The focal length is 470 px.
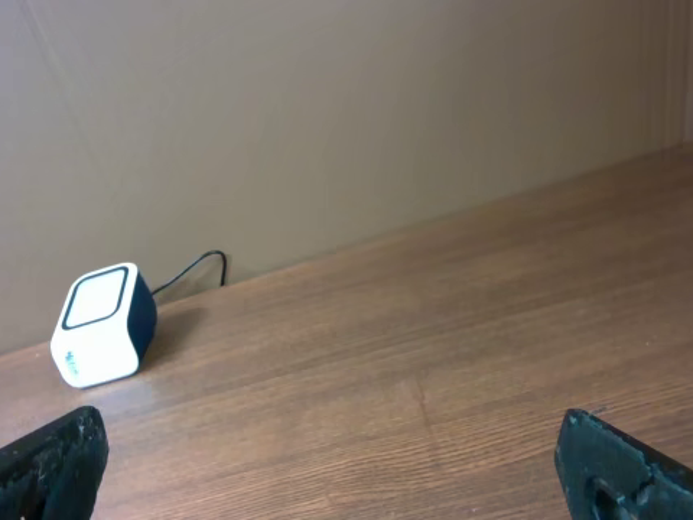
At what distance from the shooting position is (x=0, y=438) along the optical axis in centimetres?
46.2

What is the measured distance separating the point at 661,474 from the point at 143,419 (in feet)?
1.448

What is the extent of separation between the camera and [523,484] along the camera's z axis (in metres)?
0.274

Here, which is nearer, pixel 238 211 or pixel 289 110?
pixel 289 110

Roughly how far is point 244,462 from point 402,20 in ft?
1.588

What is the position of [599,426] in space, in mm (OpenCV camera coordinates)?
(44, 29, 83)

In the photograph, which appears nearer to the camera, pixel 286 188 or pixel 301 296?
pixel 301 296

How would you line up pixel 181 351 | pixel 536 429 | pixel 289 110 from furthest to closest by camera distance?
pixel 289 110
pixel 181 351
pixel 536 429

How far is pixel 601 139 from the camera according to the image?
62.2 centimetres

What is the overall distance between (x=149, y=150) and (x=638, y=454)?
591mm

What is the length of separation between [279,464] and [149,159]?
0.407 m

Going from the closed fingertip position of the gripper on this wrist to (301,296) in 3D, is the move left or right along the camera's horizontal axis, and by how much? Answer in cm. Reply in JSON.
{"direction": "left", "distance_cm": 5.1}

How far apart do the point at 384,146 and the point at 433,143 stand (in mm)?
63

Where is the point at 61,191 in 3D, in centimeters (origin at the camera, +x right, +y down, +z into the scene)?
(-35.8, -8.6, 57.2)

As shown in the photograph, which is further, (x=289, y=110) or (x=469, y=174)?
(x=469, y=174)

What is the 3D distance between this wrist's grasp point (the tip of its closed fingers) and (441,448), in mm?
243

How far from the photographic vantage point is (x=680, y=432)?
10.89 inches

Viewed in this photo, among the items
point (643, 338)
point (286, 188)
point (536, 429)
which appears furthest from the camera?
point (286, 188)

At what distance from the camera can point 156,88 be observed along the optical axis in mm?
534

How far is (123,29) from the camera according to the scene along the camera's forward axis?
50.4cm

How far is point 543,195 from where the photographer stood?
2.006 ft

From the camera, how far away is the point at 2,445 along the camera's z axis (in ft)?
1.481

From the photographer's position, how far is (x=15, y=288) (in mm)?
620

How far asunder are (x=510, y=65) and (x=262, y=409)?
1.587 ft

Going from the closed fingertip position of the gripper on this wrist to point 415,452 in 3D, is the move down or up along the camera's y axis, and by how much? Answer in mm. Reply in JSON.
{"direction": "down", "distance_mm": 94}

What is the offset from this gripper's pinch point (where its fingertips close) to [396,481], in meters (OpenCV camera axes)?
(0.035, 0.106, 0.203)

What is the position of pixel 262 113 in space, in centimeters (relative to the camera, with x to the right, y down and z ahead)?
(-10.2, -17.6, 56.0)
